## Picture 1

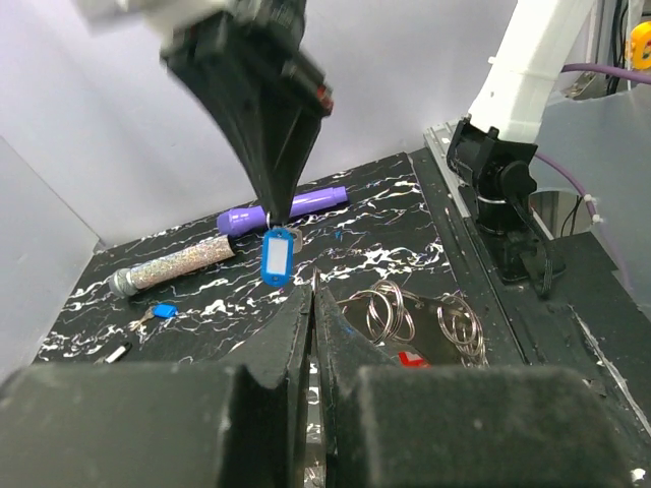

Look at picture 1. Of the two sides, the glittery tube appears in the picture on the left.
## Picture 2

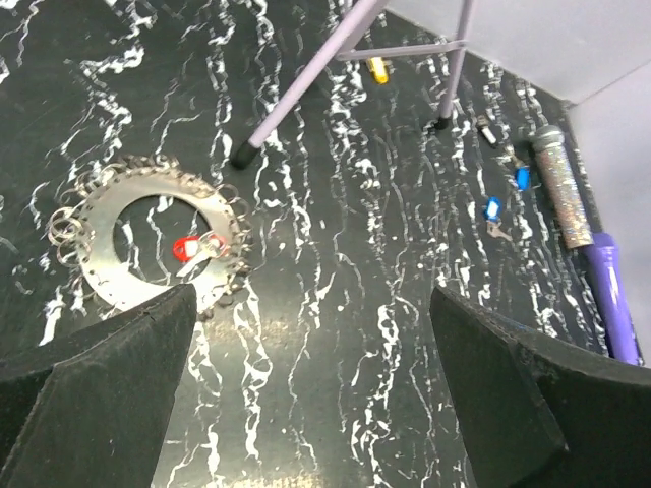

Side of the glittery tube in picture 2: right.
